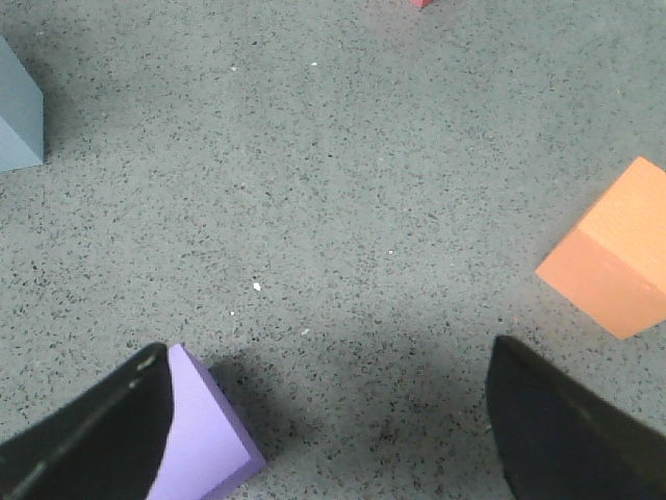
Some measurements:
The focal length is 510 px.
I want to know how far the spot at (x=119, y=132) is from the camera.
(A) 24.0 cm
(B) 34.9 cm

B

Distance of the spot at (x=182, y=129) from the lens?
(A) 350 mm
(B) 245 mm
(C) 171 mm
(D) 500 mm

A

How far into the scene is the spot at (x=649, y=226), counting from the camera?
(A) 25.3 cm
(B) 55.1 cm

A

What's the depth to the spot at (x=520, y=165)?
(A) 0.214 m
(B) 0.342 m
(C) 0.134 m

B

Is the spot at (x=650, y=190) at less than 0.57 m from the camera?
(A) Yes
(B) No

A

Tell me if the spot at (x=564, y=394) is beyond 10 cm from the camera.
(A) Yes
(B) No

B

